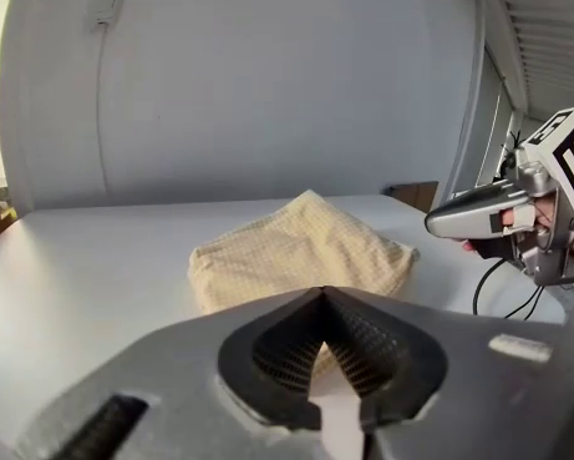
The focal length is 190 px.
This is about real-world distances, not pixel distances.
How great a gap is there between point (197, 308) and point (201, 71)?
501 mm

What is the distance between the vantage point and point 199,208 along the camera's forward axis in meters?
0.45

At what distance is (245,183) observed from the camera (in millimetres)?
550

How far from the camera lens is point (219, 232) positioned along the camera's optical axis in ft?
1.21

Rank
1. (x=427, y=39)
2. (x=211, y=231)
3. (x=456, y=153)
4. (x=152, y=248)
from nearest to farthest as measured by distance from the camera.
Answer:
(x=152, y=248) < (x=211, y=231) < (x=427, y=39) < (x=456, y=153)

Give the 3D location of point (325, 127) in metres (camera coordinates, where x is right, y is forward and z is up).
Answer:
(0.121, 0.549, 0.336)

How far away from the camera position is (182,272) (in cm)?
26.3

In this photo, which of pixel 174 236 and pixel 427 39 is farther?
pixel 427 39

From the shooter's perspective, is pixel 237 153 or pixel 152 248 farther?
pixel 237 153

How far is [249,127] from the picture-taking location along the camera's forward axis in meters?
0.47

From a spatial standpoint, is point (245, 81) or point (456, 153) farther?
point (456, 153)

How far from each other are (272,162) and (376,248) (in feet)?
1.39

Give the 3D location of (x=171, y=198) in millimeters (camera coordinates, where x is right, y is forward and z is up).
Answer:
(-327, 495, 78)

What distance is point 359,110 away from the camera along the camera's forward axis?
555 mm

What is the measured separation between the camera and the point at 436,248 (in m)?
0.31

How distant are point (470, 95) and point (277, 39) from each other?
1.53 meters

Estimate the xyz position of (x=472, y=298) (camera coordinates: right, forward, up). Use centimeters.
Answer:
(27.5, 20.3, -12.0)

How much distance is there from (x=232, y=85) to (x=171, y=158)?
0.25 m

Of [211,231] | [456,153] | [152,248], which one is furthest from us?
[456,153]

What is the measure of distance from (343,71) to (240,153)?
0.43 m

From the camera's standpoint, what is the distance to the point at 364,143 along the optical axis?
2.104ft

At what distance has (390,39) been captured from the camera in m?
0.42

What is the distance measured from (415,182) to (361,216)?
2.516 feet
